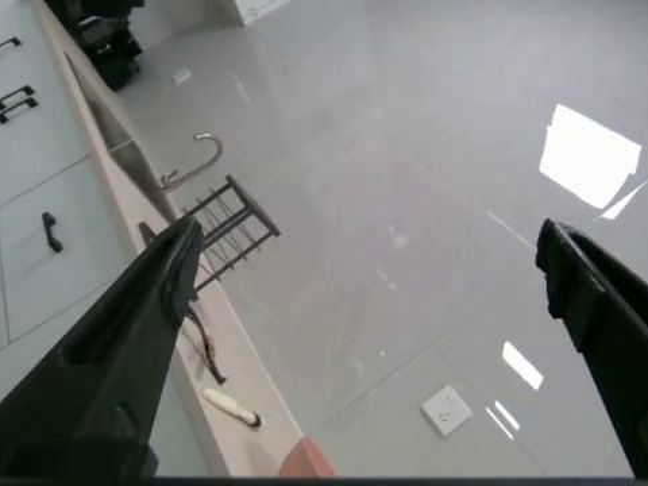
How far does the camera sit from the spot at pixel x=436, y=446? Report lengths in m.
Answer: Approximately 0.993 metres.
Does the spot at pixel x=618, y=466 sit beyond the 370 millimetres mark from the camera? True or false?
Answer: True.
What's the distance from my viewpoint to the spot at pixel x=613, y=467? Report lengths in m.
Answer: Approximately 0.879 metres.
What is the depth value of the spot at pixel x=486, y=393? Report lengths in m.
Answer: Approximately 1.023 metres.
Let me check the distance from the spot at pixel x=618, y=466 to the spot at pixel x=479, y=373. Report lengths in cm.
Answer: Approximately 32.6 centimetres.
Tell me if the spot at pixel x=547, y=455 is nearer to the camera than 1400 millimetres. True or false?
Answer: True.
